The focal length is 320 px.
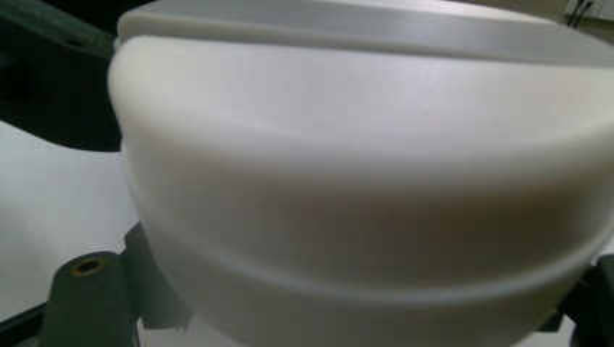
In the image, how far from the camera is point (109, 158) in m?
0.22

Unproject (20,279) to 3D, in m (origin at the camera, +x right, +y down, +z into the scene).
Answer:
(-0.133, 0.050, 0.146)

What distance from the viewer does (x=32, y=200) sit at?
0.615 ft

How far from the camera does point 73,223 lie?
17.4 centimetres

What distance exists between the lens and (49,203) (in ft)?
0.61

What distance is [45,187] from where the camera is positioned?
19.7cm

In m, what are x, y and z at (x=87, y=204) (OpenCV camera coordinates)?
(-0.131, 0.019, 0.186)

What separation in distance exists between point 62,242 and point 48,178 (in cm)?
6.6

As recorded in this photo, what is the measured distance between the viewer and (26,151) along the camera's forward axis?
226 millimetres

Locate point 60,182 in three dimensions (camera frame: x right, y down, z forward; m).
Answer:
(-0.159, 0.006, 0.201)

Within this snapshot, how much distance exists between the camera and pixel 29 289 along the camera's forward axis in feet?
0.47

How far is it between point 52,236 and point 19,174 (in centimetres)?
7.4

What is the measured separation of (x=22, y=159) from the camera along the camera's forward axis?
0.716 ft

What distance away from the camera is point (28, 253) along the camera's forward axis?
0.16 metres

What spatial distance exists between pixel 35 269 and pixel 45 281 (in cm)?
1.1
